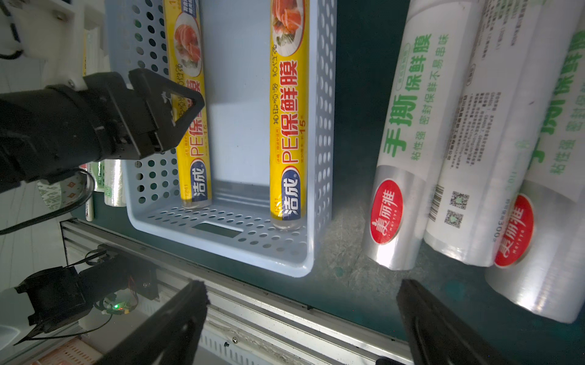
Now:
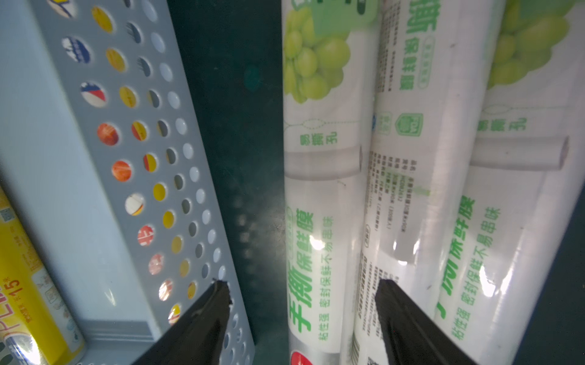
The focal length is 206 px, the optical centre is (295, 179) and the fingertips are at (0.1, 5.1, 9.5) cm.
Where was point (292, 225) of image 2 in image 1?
[408, 56]
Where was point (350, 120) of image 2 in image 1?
out of view
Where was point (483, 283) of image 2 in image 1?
out of view
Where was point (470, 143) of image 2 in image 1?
out of view
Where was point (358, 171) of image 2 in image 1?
[475, 3]
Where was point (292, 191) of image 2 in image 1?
[411, 26]
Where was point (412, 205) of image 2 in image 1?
[525, 18]
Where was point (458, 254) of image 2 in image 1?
[566, 89]
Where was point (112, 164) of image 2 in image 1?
out of view
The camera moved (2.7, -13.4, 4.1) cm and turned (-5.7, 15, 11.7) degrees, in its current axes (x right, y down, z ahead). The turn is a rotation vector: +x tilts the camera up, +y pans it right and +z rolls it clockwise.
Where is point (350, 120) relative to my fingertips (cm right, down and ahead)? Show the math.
Match in image 1: out of view, so can't triangulate
Depth by eye ≈ 9.4 cm
Right of the camera ≈ 2.5 cm
Down from the camera ≈ -2.5 cm
From the fingertips = (right, down, depth) − fingertips = (2.5, -2.5, 9.4) − (0.1, 5.1, 9.5) = (2.4, -7.6, -0.1) cm
Between the fingers? no
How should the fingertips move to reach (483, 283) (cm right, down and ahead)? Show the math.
Match in image 1: out of view, so can't triangulate
Depth by eye ≈ 10.6 cm
Right of the camera ≈ 9.7 cm
Down from the camera ≈ 5.0 cm
From the fingertips = (right, down, depth) − fingertips = (9.7, 5.0, 10.6) − (0.1, 5.1, 9.5) = (9.6, -0.1, 1.1) cm
Between the fingers? no
